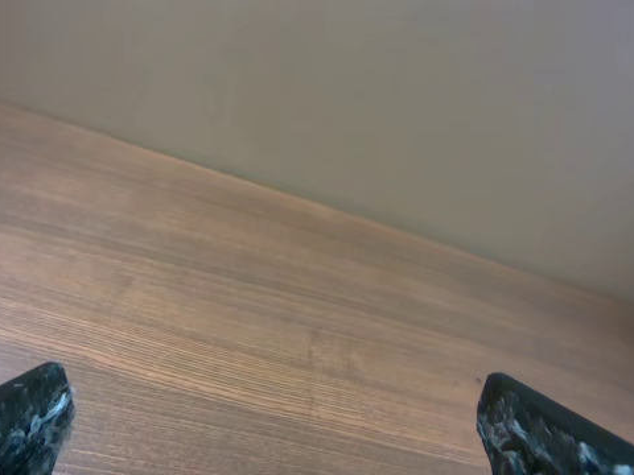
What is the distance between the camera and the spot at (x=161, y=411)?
about 264mm

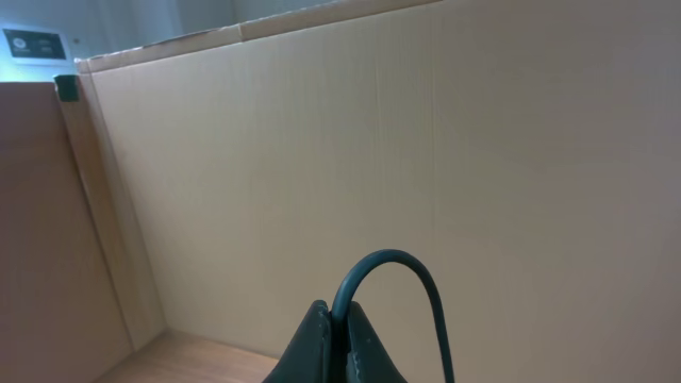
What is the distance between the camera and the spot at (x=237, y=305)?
about 896mm

